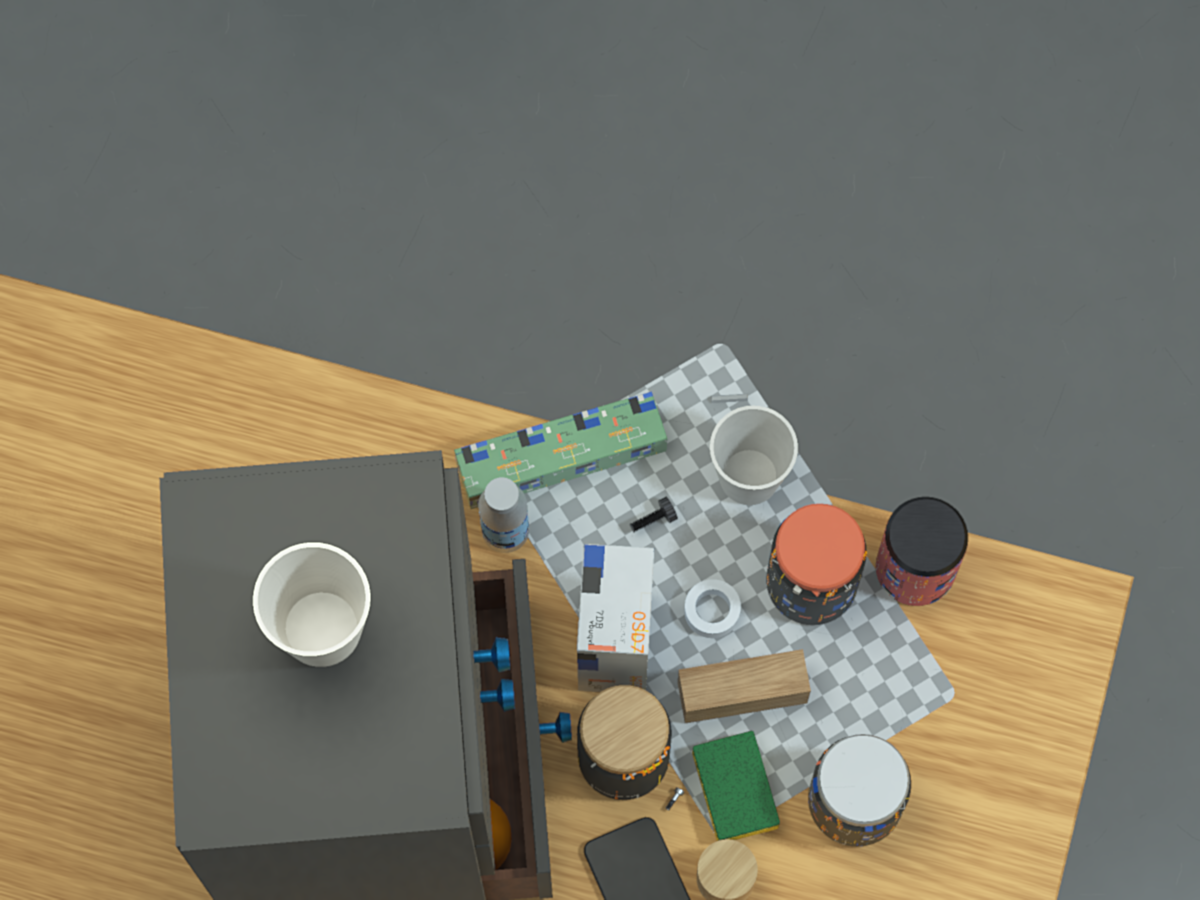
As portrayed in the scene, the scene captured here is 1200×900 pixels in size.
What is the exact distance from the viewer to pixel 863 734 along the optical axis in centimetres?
278.5

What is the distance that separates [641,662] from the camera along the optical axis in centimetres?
277.5

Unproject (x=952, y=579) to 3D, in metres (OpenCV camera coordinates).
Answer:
(0.316, 0.116, 2.871)

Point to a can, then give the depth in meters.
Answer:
[921, 551], 2.819 meters

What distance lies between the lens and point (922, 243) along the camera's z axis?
12.412ft

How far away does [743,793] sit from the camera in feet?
9.323

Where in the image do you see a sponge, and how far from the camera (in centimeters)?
(735, 786), 284.4 centimeters

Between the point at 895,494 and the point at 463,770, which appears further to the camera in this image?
the point at 895,494

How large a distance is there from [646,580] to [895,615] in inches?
10.90

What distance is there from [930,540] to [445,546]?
53.1 centimetres

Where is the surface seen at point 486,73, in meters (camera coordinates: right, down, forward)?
(-0.137, -0.453, 3.849)

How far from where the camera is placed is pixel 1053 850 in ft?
9.356

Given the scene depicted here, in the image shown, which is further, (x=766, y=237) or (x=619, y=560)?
(x=766, y=237)

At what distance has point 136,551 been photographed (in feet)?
9.630

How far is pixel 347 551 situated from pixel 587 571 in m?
0.338

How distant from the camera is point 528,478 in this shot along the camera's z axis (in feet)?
9.554

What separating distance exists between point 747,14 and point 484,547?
1156 mm

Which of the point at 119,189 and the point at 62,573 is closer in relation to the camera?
the point at 62,573

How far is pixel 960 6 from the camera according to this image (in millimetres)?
3875
